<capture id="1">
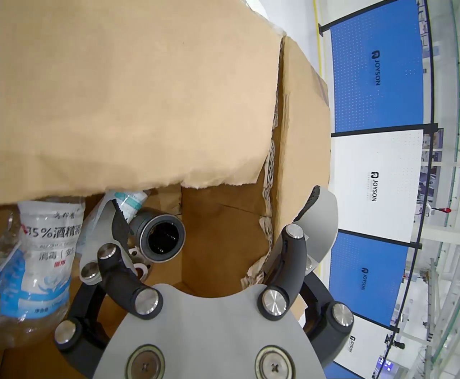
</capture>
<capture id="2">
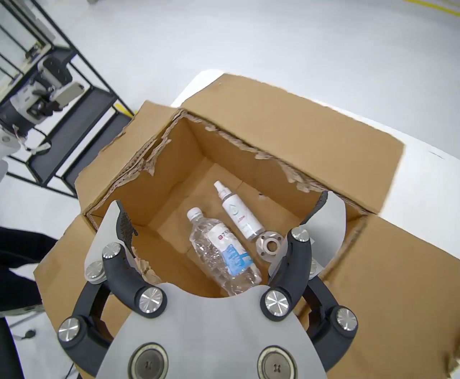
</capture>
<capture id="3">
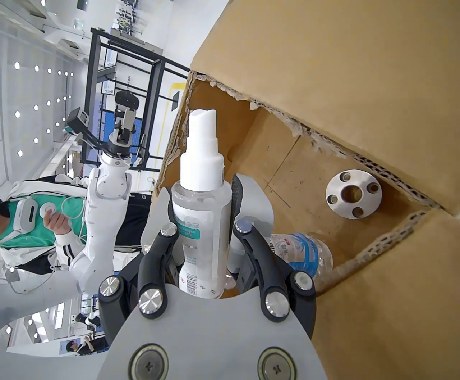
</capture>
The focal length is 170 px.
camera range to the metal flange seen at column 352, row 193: 0.2 meters
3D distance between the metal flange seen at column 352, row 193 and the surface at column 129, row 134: 0.4 meters
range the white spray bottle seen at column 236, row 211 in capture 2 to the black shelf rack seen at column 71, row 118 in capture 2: 1.5 meters
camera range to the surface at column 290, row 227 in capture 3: 0.3 meters
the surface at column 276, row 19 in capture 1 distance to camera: 1.5 meters
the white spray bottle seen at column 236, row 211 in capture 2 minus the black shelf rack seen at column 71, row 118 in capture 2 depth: -0.9 meters
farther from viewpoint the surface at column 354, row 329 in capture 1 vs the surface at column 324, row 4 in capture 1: the surface at column 354, row 329 in capture 1
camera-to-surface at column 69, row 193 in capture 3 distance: 0.8 meters
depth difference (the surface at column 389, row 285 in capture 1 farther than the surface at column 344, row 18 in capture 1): 0.3 meters
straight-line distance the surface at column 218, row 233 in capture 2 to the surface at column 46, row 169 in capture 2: 1.4 meters
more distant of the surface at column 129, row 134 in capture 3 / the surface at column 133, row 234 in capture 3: the surface at column 133, row 234 in capture 3
